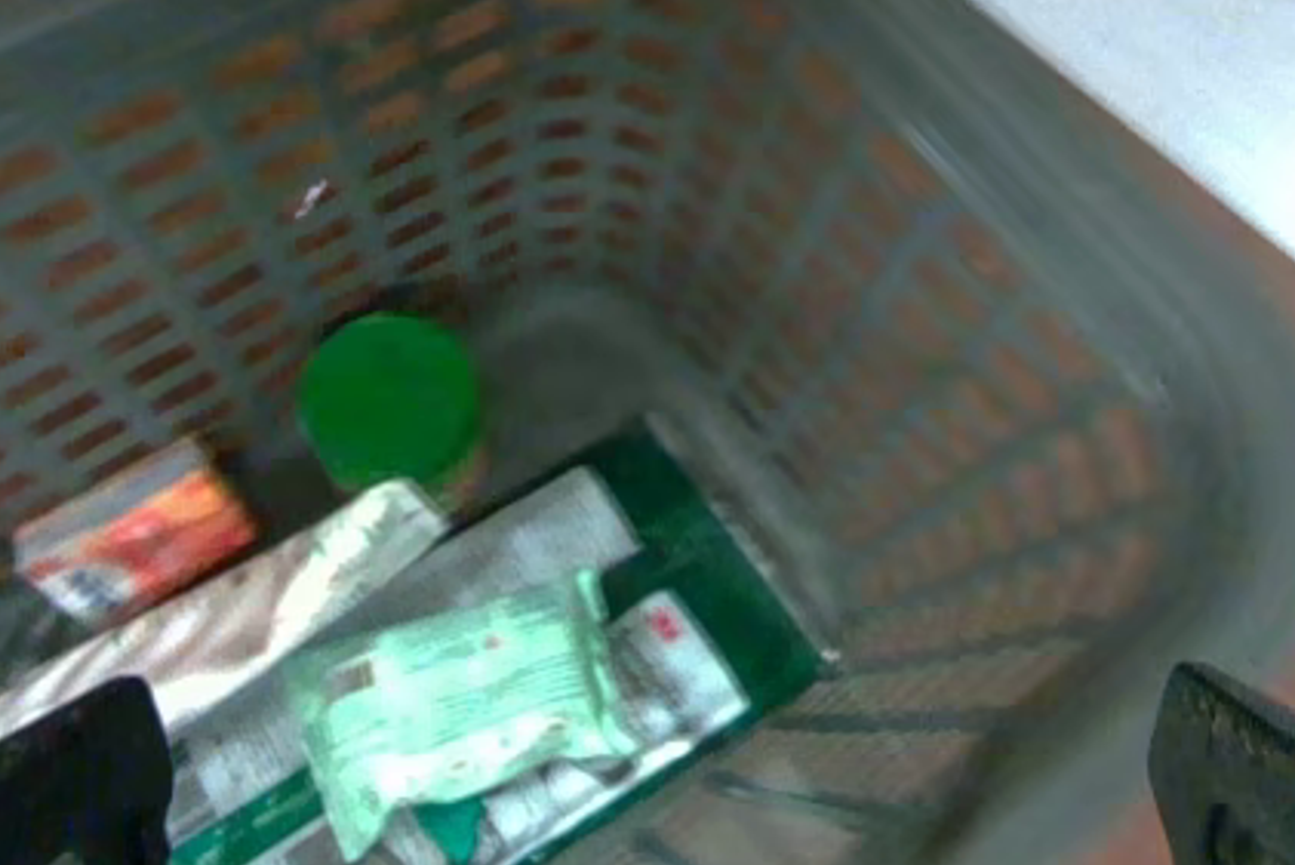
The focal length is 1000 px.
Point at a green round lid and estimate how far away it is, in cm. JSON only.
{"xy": [389, 398], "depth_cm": 39.7}
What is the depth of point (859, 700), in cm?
36.0
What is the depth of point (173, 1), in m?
0.262
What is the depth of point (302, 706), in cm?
39.9
